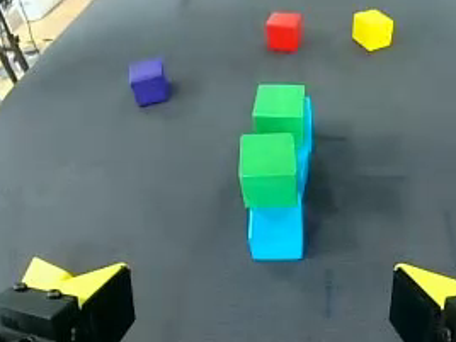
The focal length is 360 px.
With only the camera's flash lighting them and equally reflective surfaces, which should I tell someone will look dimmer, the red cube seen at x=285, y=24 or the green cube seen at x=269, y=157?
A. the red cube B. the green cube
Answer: A.
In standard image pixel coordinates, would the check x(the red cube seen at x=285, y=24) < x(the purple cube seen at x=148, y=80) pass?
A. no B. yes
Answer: A.
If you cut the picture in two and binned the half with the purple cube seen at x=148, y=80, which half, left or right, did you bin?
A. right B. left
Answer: B.
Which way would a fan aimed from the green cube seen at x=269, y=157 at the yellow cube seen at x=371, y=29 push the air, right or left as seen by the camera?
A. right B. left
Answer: A.
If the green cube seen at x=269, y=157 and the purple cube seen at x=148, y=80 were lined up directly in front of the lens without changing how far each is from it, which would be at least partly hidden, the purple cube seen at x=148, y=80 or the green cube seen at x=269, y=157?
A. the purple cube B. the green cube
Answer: A.
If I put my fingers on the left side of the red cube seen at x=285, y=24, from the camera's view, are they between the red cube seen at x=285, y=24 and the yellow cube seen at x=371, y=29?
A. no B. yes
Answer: A.
